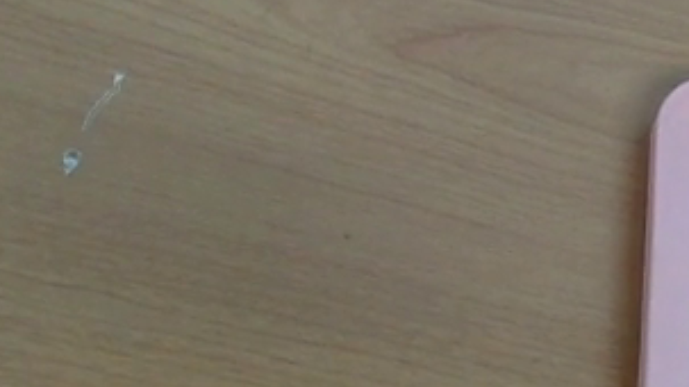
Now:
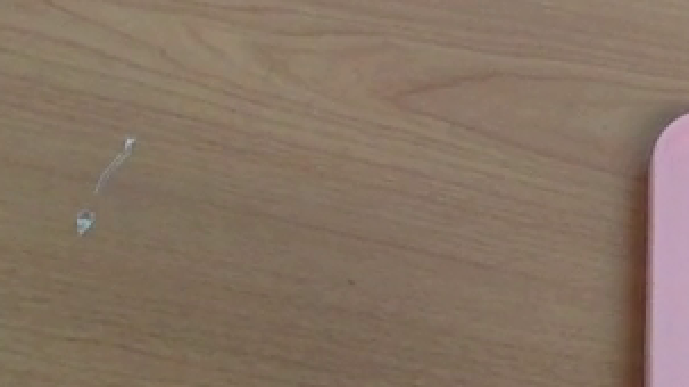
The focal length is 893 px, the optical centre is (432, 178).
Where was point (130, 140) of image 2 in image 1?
[120, 75]
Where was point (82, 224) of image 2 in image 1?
[69, 163]
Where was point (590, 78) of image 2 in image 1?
[593, 36]
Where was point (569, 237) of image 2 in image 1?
[568, 200]
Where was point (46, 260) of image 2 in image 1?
[30, 200]
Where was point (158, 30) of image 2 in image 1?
out of view
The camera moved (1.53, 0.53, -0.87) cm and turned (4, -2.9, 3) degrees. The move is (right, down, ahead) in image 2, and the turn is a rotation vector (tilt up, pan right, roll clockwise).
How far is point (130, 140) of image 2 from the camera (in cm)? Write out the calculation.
Same point in image 1: (120, 75)
Lens distortion: small
With the camera's turn undone = (120, 75) rotated by (-4, 2.9, -3) degrees = (168, 154)
Disparity in x = 168 - 130 = 38 px
Pixels from centre = 168 - 432 = -264 px
Depth = (focal length * move right - pixels from centre * move ahead) / disparity = (893 * 1.53 - (-264) * (-0.87)) / 38 = (1366.29 - 229.68) / 38 = 1136.61 / 38 = 29.9 cm
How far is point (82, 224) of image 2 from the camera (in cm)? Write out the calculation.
Same point in image 1: (69, 163)
Lens distortion: small
With the camera's turn undone = (69, 163) rotated by (-4, 2.9, -3) degrees = (121, 243)
Disparity in x = 121 - 82 = 39 px
Pixels from centre = 121 - 432 = -311 px
Depth = (focal length * move right - pixels from centre * move ahead) / disparity = (893 * 1.53 - (-311) * (-0.87)) / 39 = (1366.29 - 270.57) / 39 = 1095.72 / 39 = 28.1 cm
